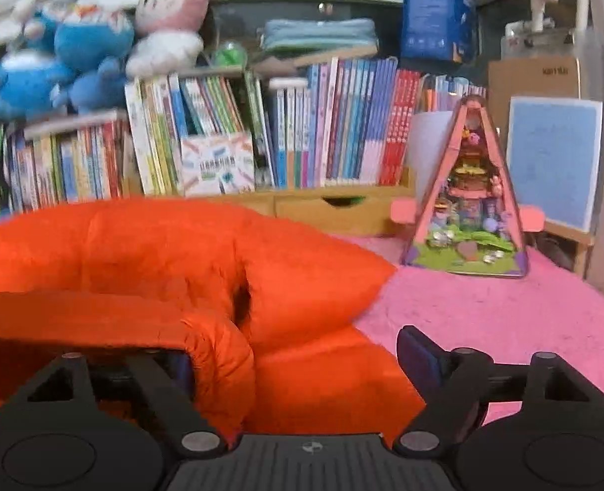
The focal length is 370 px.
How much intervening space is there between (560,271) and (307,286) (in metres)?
0.404

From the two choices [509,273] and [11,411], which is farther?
[509,273]

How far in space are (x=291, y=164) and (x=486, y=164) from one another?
0.307 meters

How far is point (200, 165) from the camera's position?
559mm

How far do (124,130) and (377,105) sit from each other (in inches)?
17.25

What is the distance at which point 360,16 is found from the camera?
27.63 inches

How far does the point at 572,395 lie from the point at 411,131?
600 millimetres

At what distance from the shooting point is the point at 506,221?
1.404 feet

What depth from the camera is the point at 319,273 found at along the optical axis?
0.282m

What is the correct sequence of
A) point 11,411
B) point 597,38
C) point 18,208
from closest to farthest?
point 11,411 < point 597,38 < point 18,208

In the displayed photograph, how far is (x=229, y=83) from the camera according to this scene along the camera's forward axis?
596mm

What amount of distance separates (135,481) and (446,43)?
677 mm

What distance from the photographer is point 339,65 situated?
577mm

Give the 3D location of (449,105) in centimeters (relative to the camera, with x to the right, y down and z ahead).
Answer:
(23.8, -22.7, 54.4)

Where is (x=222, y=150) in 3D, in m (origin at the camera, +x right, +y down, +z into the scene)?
(-0.125, -0.147, 0.561)

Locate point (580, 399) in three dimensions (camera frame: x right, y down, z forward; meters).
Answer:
(0.064, 0.036, 0.063)

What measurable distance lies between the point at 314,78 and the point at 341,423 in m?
0.525

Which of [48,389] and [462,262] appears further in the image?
[462,262]

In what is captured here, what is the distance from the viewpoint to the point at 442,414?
6.4 cm

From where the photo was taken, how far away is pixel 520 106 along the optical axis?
0.480 metres

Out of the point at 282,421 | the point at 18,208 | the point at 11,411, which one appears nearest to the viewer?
the point at 11,411

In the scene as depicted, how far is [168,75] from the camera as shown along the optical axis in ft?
1.888

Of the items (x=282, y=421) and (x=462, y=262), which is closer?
(x=282, y=421)
